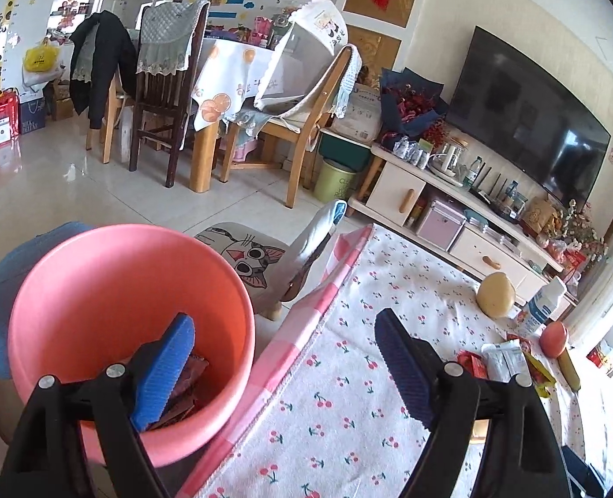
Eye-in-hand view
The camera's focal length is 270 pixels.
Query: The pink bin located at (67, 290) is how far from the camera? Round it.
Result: Estimated at 19 centimetres.
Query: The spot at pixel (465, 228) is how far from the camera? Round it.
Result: Estimated at 131 centimetres.
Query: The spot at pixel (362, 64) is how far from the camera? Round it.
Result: Estimated at 138 centimetres.
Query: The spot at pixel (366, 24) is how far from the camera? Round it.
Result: Estimated at 123 centimetres.
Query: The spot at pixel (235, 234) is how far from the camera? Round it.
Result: Estimated at 69 centimetres.
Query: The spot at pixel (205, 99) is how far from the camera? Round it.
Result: Estimated at 98 centimetres.
